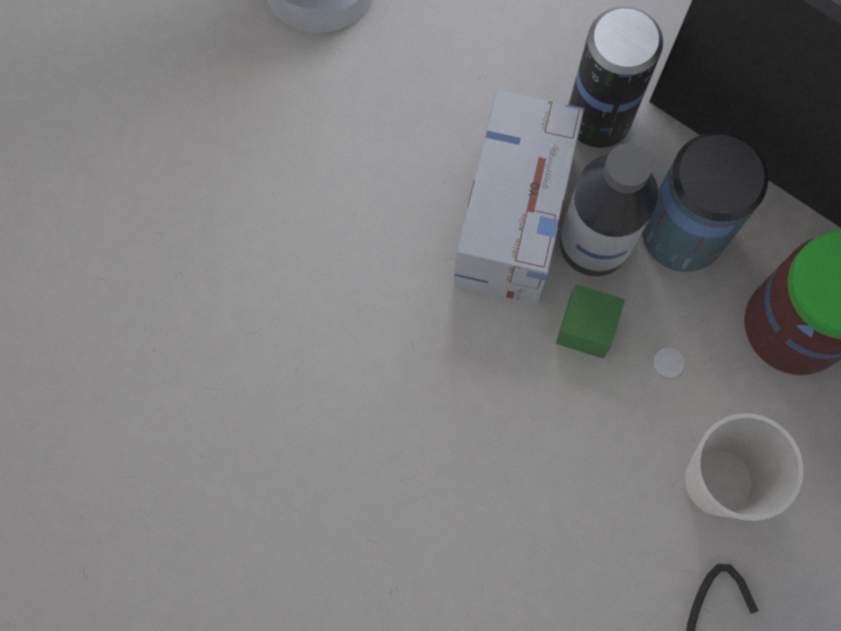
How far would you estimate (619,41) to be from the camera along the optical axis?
2.606ft

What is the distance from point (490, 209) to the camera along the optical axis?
2.685ft

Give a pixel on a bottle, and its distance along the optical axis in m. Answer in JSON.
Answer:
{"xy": [609, 210], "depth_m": 0.774}

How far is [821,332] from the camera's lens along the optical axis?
0.77m

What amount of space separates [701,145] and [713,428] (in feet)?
0.64

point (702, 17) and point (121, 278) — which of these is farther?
point (121, 278)

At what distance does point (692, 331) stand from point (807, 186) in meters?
0.14

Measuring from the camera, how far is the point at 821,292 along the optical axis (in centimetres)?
76.3

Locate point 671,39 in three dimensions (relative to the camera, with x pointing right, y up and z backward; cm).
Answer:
(20.7, 22.8, -94.3)

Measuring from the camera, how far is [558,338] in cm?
85.9

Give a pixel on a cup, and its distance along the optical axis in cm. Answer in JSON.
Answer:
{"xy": [745, 469], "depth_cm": 84.5}

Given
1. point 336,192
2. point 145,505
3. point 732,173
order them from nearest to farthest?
point 732,173
point 145,505
point 336,192

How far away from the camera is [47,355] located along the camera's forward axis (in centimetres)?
87.4

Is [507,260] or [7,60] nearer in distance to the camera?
[507,260]

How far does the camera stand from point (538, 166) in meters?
0.83

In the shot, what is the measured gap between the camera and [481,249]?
811 mm

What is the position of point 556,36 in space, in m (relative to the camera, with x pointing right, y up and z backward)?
(0.112, 0.231, -0.944)

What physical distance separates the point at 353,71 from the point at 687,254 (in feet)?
1.02

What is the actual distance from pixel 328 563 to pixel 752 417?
318 millimetres
